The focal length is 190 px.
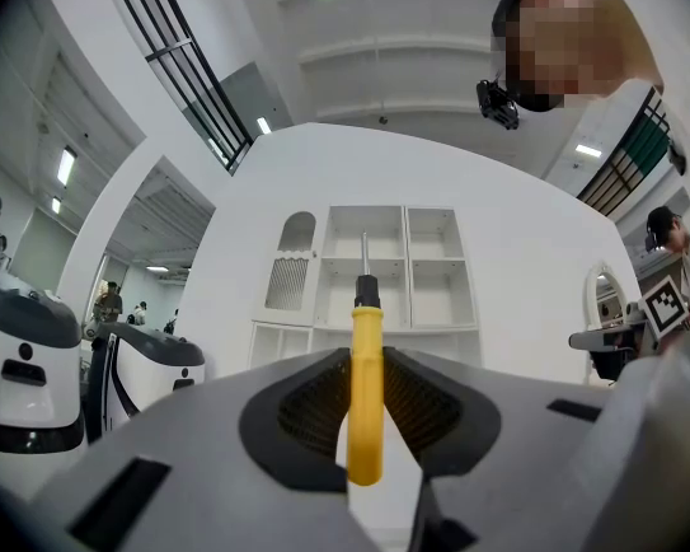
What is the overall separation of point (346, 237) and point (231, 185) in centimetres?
155.9

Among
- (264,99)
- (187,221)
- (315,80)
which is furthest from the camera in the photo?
(315,80)

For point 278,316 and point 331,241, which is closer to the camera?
point 278,316

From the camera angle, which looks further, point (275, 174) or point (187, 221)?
point (187, 221)

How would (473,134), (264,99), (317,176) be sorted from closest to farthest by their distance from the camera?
(317,176)
(264,99)
(473,134)

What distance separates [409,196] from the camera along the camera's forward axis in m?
1.24

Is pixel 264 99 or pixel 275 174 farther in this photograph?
pixel 264 99

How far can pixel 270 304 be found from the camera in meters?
0.84

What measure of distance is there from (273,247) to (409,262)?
26.18 inches

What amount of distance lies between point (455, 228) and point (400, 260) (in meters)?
0.36

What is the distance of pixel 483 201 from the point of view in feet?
3.63

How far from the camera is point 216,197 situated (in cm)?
170.2

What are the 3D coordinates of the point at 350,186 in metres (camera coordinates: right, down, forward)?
(0.033, -0.699, 1.393)

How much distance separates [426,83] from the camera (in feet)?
8.73

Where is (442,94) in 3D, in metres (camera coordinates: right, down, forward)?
(2.099, -3.971, 2.807)

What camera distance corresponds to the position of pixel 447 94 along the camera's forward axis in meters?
2.77

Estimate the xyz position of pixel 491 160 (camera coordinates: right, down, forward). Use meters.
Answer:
(1.272, -0.991, 1.219)

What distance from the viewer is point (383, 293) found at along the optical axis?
1.04m

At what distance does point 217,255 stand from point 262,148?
146.7cm

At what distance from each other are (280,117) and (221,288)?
343.0 cm

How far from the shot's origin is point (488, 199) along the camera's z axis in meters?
1.10

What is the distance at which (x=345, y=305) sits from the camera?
1042mm

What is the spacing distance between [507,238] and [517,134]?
4.97 metres
